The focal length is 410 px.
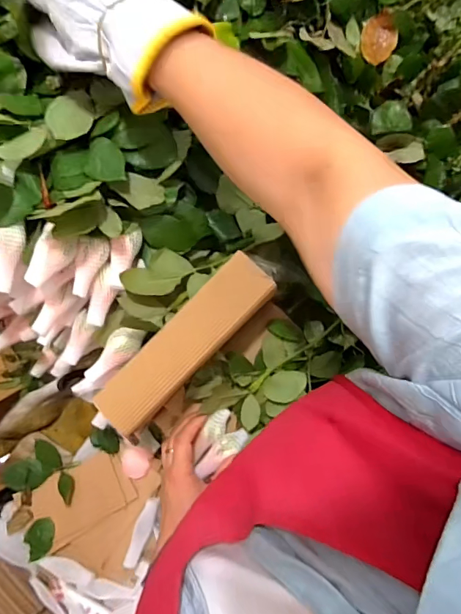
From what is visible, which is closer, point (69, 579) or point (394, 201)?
point (394, 201)

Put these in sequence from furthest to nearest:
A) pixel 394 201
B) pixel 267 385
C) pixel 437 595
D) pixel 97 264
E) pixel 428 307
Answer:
pixel 267 385 > pixel 97 264 > pixel 394 201 > pixel 428 307 > pixel 437 595

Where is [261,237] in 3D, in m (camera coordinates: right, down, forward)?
(0.035, -0.078, 0.474)

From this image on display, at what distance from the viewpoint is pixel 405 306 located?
216 millimetres

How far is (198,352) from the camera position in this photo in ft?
1.407

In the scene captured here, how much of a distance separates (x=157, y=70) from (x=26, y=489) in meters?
0.541

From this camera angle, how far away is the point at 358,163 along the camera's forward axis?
0.922 ft

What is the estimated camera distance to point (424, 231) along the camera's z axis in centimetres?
22.5

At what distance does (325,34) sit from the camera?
1.650 feet

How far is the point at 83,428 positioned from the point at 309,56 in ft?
1.877

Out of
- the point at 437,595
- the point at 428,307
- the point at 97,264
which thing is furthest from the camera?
the point at 97,264

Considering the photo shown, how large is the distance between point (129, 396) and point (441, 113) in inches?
20.76

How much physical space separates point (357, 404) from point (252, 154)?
196 mm

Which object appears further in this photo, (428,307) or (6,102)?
(6,102)

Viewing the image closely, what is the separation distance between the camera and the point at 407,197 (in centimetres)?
24.6

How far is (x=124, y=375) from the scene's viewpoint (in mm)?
407

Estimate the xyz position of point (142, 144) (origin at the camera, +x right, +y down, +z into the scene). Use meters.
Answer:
(-0.087, -0.160, 0.418)

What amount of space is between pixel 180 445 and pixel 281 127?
1.066ft

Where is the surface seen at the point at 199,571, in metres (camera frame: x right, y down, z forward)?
(-0.019, 0.160, 0.244)

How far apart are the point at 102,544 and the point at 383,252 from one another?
54.2cm

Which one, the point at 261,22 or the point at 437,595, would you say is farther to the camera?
the point at 261,22

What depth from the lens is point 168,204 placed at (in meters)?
0.434

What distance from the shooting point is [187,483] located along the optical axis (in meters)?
0.436
